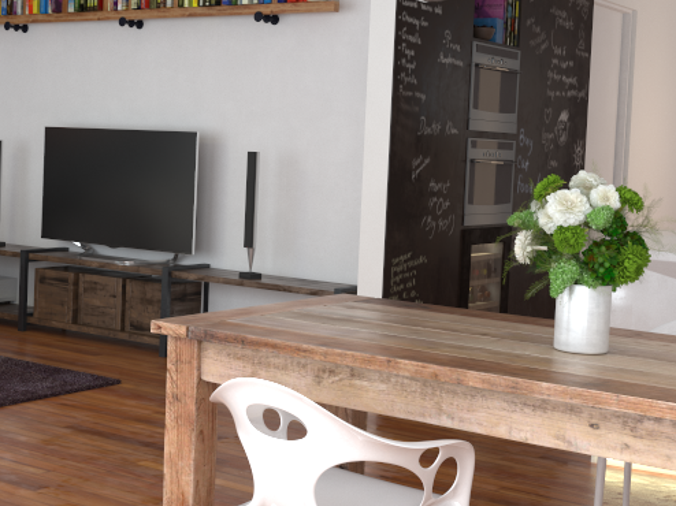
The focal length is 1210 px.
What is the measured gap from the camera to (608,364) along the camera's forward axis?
113 inches

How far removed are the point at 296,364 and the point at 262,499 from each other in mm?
406

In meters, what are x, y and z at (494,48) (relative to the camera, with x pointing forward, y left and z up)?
(6.57, -0.84, 1.10)

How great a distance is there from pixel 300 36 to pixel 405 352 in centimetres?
402

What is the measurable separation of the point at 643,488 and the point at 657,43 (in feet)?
16.3

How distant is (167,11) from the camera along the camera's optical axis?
6929 millimetres

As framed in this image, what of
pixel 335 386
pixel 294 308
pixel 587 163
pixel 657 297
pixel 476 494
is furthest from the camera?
pixel 587 163

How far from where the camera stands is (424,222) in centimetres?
609

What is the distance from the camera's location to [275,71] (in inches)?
265

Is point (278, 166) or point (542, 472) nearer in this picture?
point (542, 472)

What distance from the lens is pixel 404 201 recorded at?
5.90 m

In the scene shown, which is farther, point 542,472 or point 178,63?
point 178,63

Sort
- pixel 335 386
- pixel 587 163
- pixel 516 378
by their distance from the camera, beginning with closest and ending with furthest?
1. pixel 516 378
2. pixel 335 386
3. pixel 587 163

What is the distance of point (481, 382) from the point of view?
2681 millimetres

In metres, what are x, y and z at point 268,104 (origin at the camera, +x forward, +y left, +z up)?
(6.76, 0.39, 0.83)

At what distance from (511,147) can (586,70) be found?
118 cm

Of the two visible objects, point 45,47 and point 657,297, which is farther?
point 45,47

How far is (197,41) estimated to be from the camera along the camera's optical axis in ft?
23.0

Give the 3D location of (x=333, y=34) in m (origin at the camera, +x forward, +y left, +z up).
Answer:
(6.52, 0.03, 1.18)

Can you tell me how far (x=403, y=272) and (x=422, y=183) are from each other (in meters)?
0.46

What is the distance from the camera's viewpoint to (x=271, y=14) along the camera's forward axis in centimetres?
657

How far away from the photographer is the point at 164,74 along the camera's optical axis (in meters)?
7.16

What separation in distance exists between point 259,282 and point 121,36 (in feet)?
6.45
